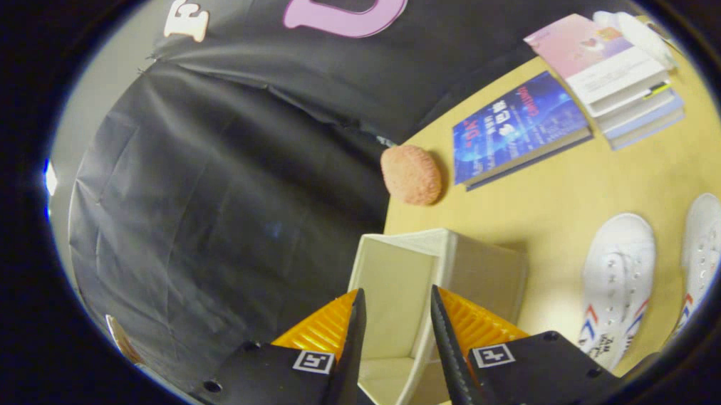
[request] distance from camera to the cream storage box located at (484, 278), in m?
[reply] 0.21 m, roughly.
[request] distance from camera to the blue book located at (519, 124), in m?
[reply] 0.31 m, roughly.
[request] distance from camera to the black cloth wall located at (235, 185), in m?
[reply] 0.69 m, roughly.
[request] distance from camera to the spot at (333, 72), in m?
[reply] 0.65 m, roughly.
